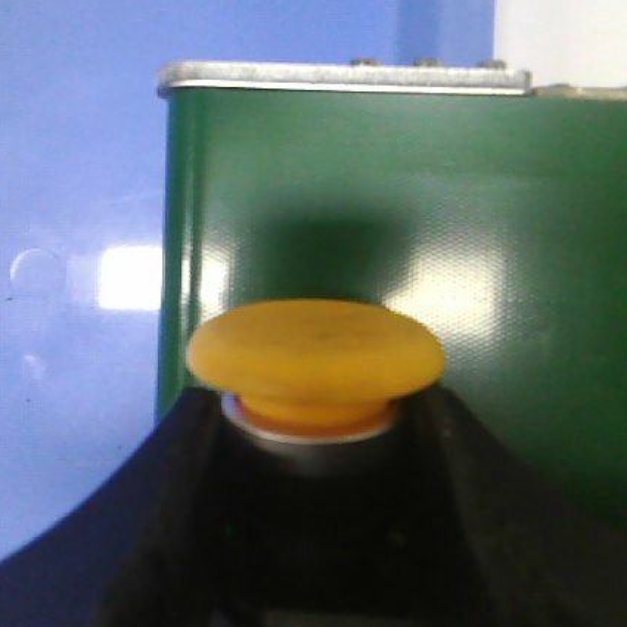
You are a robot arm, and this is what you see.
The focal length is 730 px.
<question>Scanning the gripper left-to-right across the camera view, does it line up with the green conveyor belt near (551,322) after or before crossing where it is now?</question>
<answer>after</answer>
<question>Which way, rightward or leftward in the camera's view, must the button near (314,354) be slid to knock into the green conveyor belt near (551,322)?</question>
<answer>rightward</answer>
